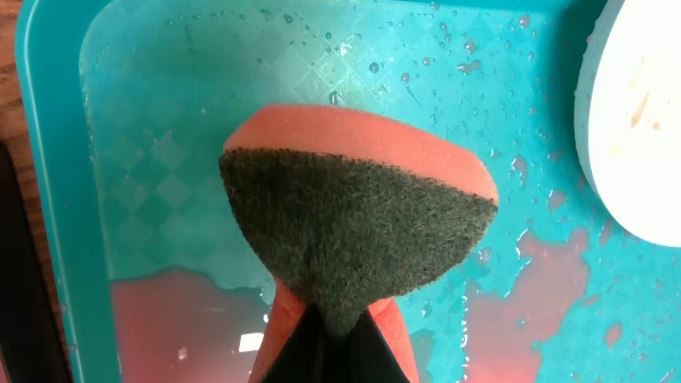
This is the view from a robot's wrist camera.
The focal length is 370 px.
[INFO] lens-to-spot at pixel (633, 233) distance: 8.1 in
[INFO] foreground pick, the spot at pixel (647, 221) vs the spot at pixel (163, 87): The spot at pixel (163, 87)
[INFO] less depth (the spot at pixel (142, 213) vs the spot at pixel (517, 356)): The spot at pixel (142, 213)
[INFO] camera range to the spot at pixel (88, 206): 6.1 in
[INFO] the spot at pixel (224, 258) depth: 7.0 in
